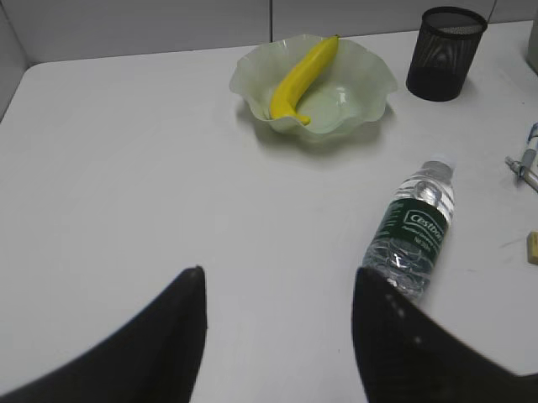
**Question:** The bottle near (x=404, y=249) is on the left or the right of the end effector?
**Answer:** right

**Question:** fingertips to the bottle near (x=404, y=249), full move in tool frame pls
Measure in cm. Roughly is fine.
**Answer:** 11 to the right, 11 down and 21 forward

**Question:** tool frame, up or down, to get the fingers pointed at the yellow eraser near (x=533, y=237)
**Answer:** down

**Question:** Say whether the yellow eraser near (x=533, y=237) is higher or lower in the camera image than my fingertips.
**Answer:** higher

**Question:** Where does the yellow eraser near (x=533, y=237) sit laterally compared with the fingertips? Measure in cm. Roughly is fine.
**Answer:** 26 to the right

